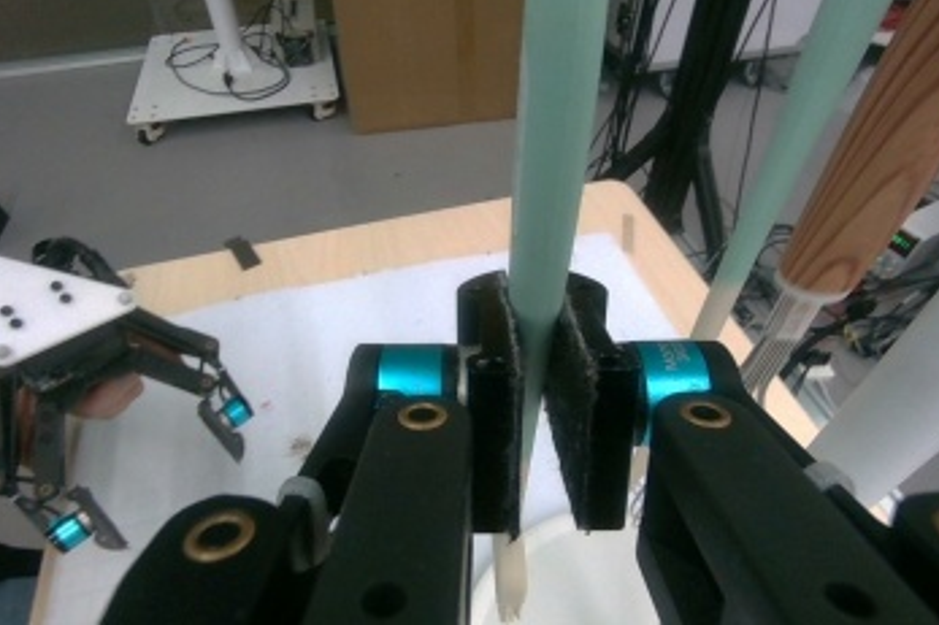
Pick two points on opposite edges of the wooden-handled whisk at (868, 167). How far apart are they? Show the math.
Physical span ≈ 2.0 cm
Edge pixels: (837, 148), (918, 198)
Span in pixels = √((918 - 837)² + (198 - 148)²) = 95 px
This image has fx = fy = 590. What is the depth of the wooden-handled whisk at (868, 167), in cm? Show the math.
Distance from the camera = focal length · physical span / span in pixels = 590 · 2.0 / 95 = 12.4 cm
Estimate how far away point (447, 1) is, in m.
1.682
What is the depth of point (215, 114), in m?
1.993
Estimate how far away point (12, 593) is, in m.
0.448
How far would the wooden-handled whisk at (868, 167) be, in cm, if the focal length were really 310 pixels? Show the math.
Distance from the camera = focal length · physical span / span in pixels = 310 · 2.0 / 95 = 6.5 cm
